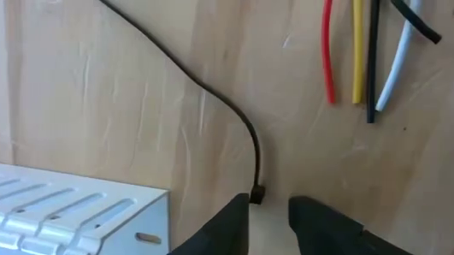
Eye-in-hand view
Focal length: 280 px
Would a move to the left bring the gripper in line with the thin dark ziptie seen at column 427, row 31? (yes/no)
no
